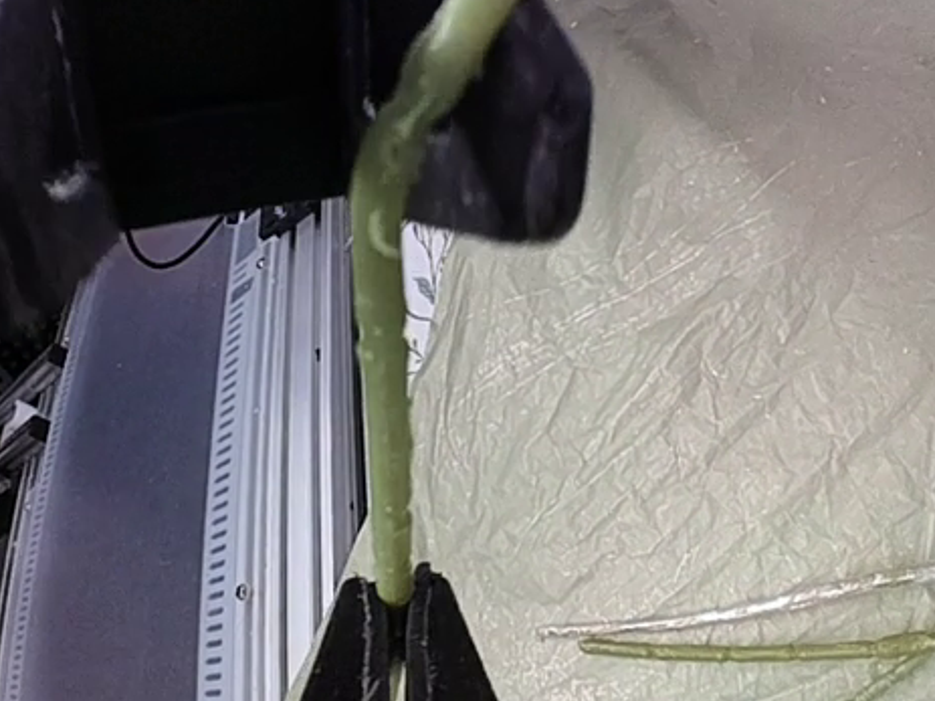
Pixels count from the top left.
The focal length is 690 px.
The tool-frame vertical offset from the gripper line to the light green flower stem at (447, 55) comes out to 77 millimeters up.
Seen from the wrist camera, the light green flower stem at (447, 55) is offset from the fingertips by 4 millimeters right.
